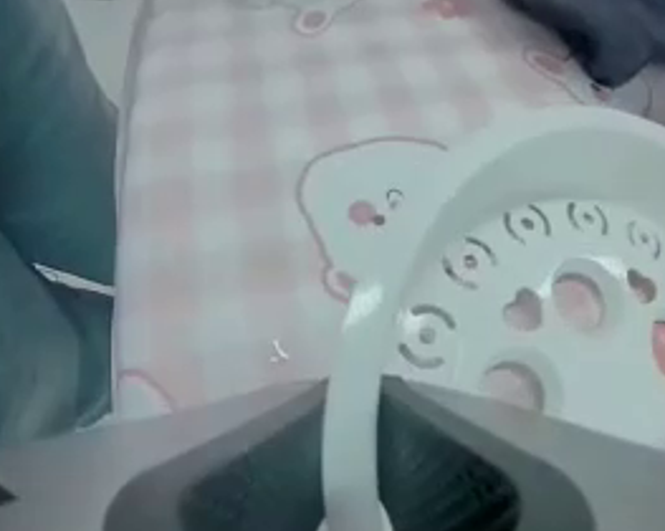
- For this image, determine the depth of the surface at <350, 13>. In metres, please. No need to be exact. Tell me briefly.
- 0.22 metres from the camera.
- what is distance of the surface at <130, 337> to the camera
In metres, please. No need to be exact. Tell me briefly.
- 0.16 metres from the camera.
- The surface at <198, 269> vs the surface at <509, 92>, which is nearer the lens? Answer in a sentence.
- The surface at <198, 269> is closest.
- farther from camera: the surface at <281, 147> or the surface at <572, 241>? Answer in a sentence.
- The surface at <281, 147> lies farther out.
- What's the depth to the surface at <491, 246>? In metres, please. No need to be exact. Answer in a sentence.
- It's 0.15 metres away.
